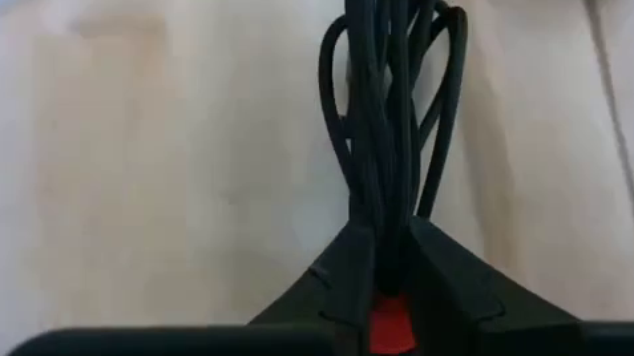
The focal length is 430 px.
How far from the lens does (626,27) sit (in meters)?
0.122

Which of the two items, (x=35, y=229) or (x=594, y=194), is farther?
(x=35, y=229)

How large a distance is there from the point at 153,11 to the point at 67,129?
49 mm

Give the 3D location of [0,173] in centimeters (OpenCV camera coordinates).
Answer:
(-10.4, -0.2, 15.0)

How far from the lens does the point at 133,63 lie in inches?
5.83

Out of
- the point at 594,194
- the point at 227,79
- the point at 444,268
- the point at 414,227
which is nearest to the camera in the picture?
the point at 444,268

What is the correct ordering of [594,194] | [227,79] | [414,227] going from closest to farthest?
[414,227], [594,194], [227,79]

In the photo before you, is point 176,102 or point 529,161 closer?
point 529,161

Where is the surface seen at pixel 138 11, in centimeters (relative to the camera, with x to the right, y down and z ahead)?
(-6.1, -5.7, 15.0)

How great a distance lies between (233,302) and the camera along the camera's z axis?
0.438ft

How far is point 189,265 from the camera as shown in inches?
5.41

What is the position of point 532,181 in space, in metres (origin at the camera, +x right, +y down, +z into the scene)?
(0.064, 0.001, 0.122)

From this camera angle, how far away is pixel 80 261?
14.3cm

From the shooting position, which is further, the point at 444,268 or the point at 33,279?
the point at 33,279

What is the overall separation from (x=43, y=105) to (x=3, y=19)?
36 millimetres

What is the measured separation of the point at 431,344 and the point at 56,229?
0.123 m

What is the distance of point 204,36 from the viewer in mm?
145

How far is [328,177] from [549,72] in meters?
0.075

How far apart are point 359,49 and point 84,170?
0.100m

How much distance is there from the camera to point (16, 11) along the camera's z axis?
6.17 inches

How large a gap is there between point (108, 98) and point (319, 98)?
71mm

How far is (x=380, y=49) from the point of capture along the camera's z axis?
108 millimetres

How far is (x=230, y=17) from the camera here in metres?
0.144
